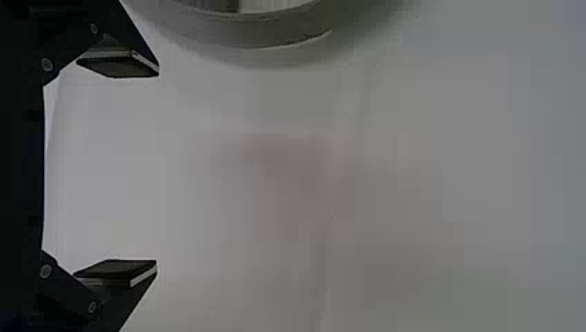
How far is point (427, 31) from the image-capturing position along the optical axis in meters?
0.254

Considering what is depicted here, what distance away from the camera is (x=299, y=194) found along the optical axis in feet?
0.829

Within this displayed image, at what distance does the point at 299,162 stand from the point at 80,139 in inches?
7.33

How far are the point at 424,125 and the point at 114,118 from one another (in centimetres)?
26.4

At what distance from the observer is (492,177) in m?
0.252

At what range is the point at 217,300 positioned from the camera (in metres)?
0.252

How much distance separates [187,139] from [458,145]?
0.230 m

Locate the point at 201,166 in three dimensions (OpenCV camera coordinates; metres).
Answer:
(-0.079, -0.002, 0.252)

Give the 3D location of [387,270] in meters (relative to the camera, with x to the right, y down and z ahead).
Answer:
(0.079, 0.086, 0.253)

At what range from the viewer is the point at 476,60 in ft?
0.832

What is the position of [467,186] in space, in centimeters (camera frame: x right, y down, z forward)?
(14.8, 1.5, 25.2)

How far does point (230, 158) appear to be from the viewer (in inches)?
9.94

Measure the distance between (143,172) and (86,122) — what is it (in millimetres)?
64

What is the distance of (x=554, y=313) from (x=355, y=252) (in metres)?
0.178

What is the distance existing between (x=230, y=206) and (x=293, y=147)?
0.073 meters

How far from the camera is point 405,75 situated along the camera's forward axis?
25.4 cm

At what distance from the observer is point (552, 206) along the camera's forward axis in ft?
0.827

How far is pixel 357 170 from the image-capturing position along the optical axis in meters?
0.253
